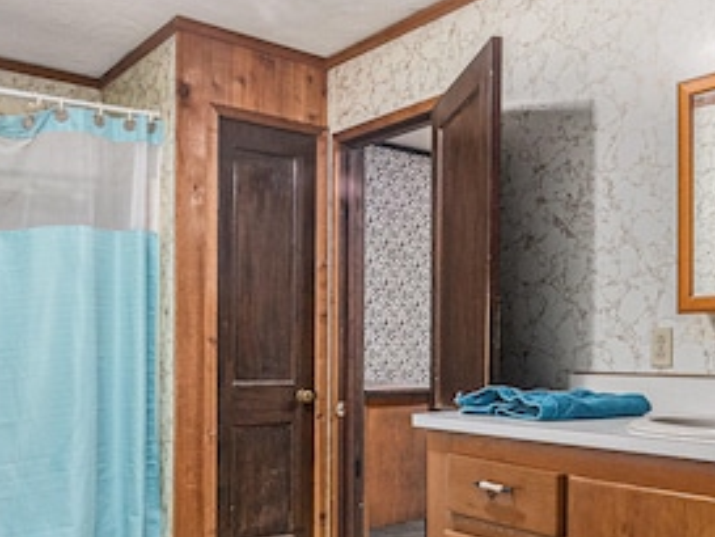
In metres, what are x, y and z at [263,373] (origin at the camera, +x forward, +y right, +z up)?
(3.47, -0.41, -0.48)

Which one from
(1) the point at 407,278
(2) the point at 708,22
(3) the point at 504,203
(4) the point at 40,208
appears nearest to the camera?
(2) the point at 708,22

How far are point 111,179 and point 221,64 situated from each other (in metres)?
0.68

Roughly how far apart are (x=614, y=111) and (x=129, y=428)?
7.52 ft

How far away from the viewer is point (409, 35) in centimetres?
326

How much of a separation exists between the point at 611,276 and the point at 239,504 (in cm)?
197

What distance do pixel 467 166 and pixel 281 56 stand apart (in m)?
1.49

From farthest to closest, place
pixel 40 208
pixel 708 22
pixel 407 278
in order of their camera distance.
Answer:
pixel 407 278 → pixel 40 208 → pixel 708 22

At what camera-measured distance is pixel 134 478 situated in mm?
3235

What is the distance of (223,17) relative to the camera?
331 centimetres

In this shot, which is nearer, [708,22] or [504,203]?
[708,22]

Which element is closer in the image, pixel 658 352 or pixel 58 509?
pixel 658 352

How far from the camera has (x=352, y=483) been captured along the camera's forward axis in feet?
11.5

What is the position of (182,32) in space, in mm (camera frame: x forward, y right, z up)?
(3351, -703, 952)

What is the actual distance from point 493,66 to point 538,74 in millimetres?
384

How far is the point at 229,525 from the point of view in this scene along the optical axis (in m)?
3.31

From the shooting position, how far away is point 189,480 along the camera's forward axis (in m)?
3.26

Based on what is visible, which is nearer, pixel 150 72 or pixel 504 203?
pixel 504 203

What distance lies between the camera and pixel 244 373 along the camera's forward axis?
342 cm

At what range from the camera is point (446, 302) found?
8.58 ft

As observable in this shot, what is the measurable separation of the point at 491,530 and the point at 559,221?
112cm

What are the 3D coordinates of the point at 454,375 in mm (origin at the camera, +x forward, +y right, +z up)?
(2508, 331, -364)

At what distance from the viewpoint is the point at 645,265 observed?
2.18m
